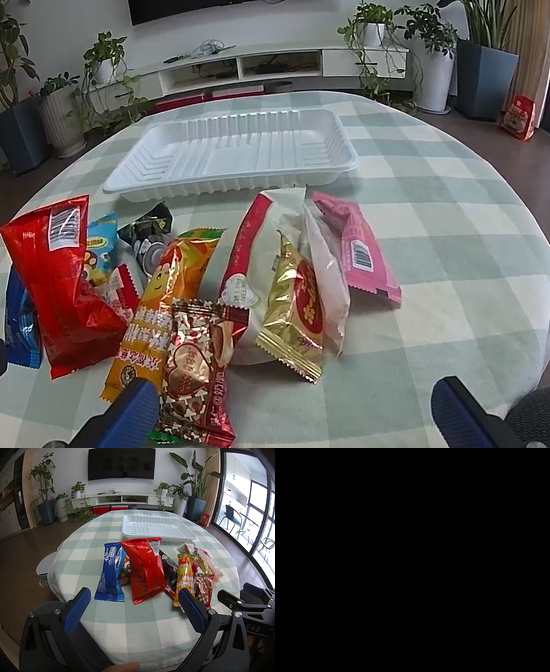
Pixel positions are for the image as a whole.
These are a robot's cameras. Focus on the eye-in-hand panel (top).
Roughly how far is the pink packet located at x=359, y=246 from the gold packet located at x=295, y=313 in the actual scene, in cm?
7.3
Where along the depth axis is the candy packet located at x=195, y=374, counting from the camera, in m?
0.141
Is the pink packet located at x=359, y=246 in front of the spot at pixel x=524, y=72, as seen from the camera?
Yep.
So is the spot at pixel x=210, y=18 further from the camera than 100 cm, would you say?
Yep.
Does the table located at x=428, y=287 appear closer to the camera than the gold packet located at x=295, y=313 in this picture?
Nope.
